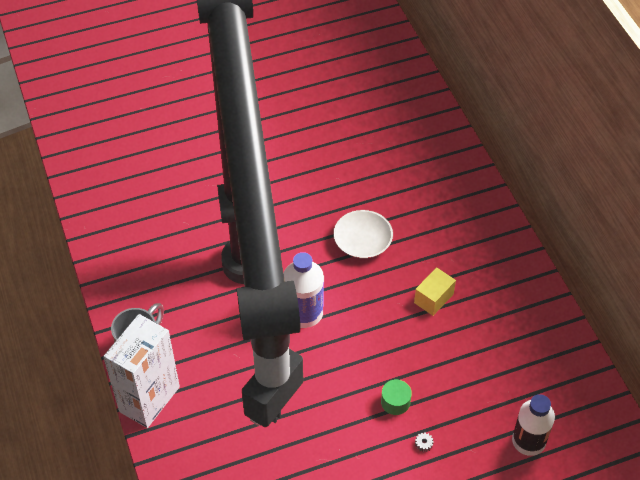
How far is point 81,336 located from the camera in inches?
107.28

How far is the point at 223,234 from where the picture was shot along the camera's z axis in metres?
2.050

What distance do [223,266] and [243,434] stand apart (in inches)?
12.05

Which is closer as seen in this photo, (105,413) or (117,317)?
(117,317)

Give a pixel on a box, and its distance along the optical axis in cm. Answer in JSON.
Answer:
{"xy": [142, 370], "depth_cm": 171.3}

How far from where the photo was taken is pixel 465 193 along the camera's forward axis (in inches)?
82.82

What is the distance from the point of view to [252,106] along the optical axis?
4.724 ft

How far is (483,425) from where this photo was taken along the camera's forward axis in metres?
1.830

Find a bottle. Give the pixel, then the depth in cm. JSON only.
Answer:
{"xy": [533, 425], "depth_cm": 173.1}

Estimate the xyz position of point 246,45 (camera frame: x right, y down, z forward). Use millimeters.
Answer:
(-92, -242, 1464)

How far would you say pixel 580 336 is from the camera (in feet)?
6.320

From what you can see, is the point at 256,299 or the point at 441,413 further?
the point at 441,413

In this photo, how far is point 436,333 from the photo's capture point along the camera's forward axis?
193.0cm

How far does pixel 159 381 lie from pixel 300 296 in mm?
258

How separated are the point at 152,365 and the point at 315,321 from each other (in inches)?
12.35

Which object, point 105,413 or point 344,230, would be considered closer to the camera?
point 344,230

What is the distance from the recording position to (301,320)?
191.8 centimetres

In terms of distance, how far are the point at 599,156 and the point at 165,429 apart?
804 millimetres

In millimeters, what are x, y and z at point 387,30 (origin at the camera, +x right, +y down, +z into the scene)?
(135, -419, 2350)
